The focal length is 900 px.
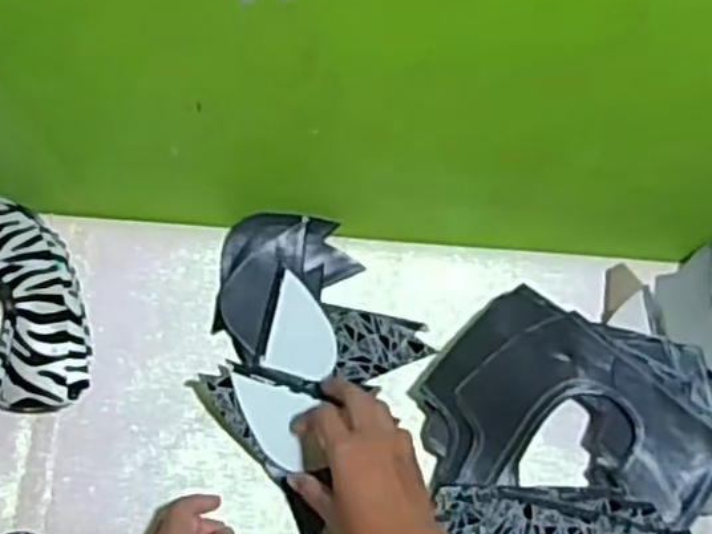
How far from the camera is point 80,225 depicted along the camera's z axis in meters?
0.788

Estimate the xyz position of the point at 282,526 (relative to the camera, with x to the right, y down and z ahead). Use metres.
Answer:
(-0.058, 0.201, 0.696)

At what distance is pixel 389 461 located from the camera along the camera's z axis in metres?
0.627

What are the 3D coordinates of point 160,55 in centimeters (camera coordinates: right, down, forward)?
(-13.7, -14.9, 61.4)

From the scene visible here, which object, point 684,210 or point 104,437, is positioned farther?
point 684,210

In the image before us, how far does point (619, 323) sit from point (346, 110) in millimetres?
323

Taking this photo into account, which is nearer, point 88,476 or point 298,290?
point 88,476

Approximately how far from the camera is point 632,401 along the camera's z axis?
29.79 inches

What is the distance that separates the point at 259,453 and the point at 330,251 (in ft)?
0.632

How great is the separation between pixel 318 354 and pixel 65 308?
0.690 feet

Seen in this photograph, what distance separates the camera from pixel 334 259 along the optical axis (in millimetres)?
798

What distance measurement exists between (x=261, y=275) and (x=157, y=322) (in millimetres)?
99

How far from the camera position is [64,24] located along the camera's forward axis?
23.17 inches

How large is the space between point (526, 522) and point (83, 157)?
45.4 cm

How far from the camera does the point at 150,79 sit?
2.090 ft

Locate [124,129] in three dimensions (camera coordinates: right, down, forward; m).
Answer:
(-0.182, -0.108, 0.685)

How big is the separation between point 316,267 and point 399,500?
24.8cm

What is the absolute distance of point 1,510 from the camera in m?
0.668

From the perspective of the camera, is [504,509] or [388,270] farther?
[388,270]

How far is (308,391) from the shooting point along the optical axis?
0.726 meters

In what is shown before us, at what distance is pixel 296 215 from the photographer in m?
0.791
